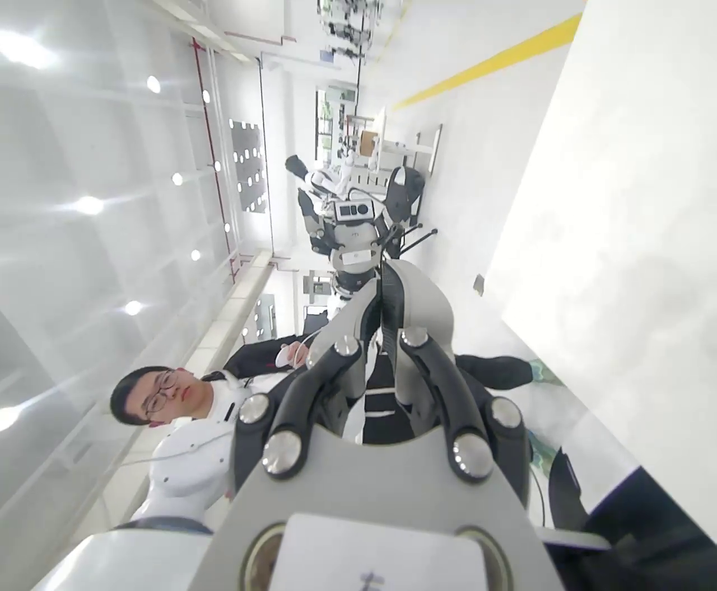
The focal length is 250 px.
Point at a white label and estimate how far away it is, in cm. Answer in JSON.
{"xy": [325, 553], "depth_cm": 4.4}
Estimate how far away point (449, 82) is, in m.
2.319
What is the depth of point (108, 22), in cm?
321.9
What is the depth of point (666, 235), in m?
0.251
